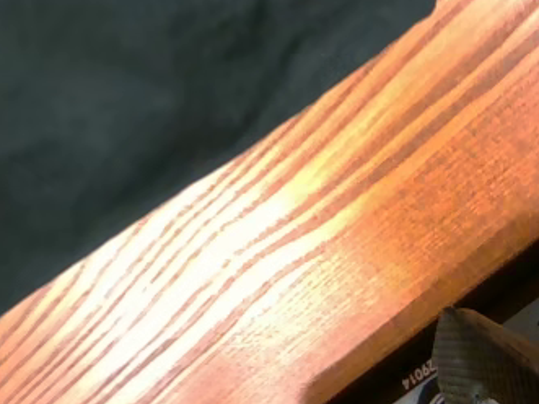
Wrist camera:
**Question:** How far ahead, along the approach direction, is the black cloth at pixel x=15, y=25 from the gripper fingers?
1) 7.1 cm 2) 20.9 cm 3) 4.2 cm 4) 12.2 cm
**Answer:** 4

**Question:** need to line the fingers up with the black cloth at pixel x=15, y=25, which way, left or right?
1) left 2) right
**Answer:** 1

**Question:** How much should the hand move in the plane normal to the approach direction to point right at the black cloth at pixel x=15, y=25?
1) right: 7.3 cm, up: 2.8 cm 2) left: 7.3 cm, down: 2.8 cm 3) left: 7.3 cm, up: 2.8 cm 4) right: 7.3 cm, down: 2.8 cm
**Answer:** 3

